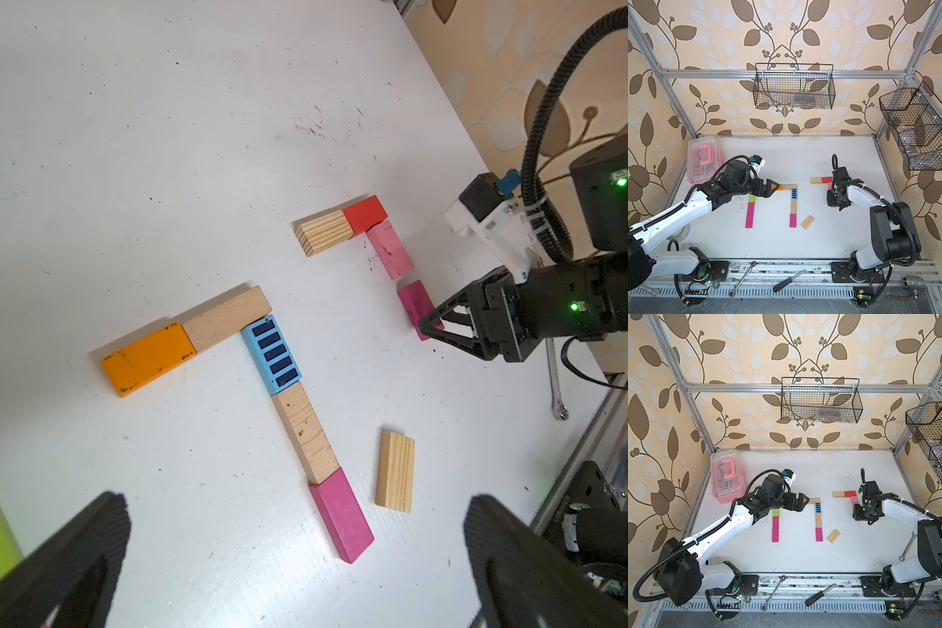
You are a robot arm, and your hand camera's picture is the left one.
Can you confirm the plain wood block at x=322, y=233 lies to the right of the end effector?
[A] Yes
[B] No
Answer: [A]
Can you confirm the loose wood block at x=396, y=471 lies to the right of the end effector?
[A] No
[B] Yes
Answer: [B]
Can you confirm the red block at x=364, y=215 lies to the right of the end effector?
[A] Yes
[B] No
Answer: [A]
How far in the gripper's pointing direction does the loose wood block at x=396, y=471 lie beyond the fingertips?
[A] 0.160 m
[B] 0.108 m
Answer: [A]
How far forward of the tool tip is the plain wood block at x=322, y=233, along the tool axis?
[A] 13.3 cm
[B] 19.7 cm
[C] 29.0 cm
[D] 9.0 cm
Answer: [C]
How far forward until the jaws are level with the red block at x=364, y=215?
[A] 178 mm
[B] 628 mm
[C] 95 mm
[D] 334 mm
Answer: [D]
